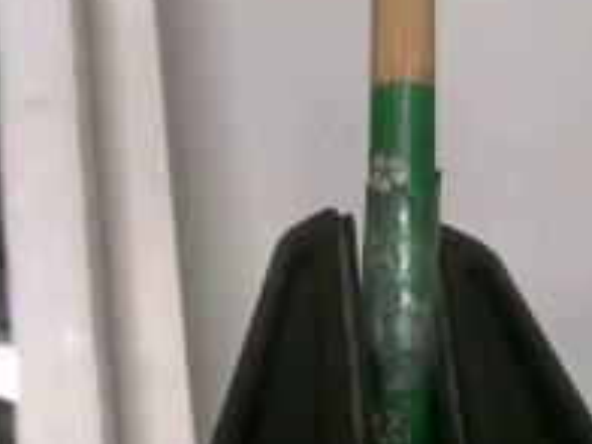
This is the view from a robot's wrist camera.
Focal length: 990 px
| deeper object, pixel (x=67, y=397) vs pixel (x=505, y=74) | pixel (x=505, y=74) |
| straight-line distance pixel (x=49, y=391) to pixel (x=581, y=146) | 28.8 cm |
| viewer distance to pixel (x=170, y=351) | 24.8 cm |
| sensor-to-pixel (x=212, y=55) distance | 41.3 cm |
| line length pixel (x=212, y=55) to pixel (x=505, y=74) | 12.8 cm |
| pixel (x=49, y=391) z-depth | 21.0 cm |
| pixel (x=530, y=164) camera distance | 42.1 cm |
